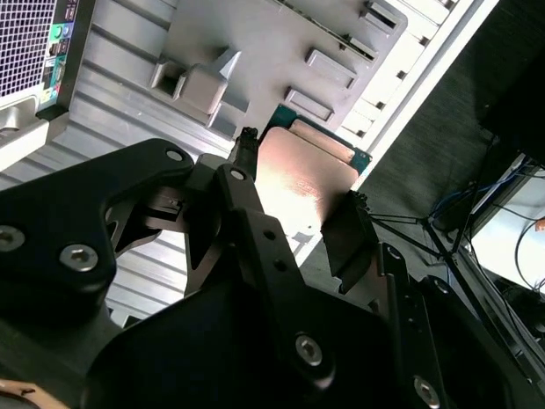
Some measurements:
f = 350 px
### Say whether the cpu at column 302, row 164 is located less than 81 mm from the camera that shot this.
No

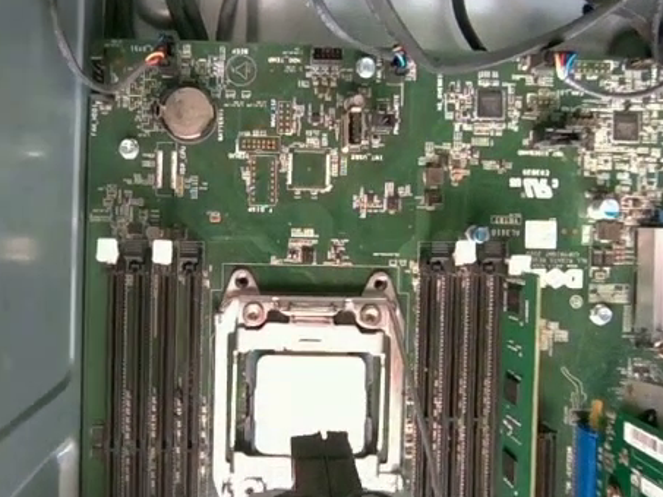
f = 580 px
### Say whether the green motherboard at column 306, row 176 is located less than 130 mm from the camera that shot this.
No

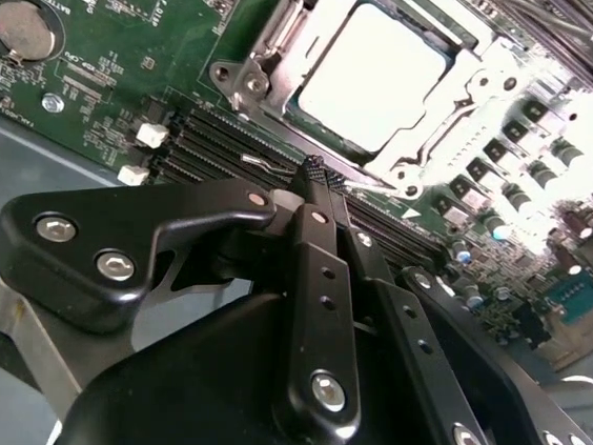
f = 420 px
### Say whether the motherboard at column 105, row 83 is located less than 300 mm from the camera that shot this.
Yes

